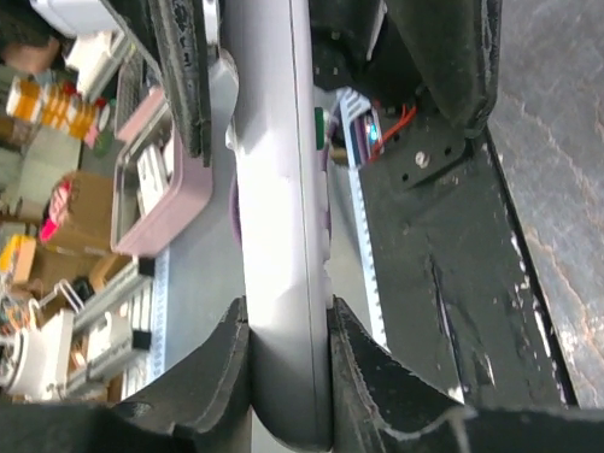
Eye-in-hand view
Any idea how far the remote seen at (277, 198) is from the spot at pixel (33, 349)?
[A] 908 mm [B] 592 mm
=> A
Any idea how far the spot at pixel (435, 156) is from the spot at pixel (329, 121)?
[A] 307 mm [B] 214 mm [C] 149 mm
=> C
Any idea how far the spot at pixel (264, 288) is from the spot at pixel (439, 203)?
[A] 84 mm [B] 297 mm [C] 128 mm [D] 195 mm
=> B
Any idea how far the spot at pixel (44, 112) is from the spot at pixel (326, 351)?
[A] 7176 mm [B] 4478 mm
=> B
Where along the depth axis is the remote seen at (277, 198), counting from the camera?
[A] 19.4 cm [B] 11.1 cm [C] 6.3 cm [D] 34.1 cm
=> B
